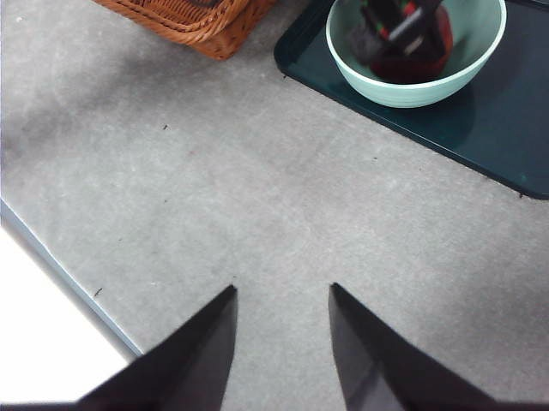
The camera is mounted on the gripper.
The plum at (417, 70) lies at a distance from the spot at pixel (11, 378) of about 0.398 m.
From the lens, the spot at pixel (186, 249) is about 0.314 m away.
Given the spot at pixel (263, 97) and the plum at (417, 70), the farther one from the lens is the spot at pixel (263, 97).
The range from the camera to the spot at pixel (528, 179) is 0.266 m.
